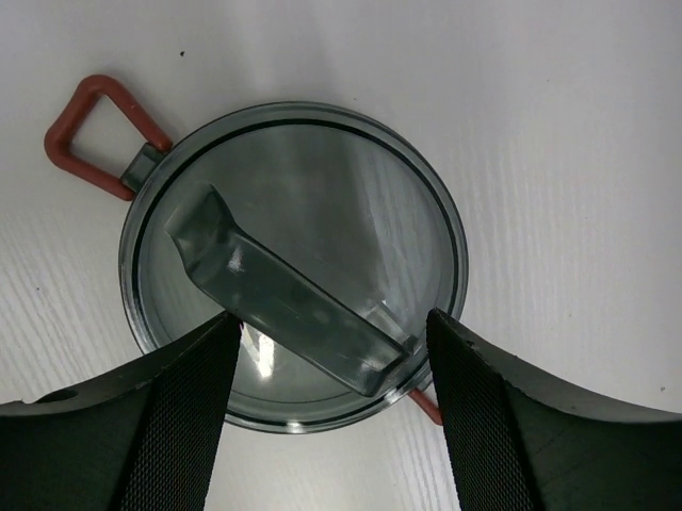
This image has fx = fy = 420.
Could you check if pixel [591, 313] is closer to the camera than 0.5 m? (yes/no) Yes
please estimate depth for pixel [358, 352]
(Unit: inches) 5.8 in
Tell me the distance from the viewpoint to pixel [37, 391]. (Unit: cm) 18.2 cm
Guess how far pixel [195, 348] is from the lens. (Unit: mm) 103 mm
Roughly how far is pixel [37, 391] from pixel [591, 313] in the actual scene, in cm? 26.6 cm
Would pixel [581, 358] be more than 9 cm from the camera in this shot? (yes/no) Yes
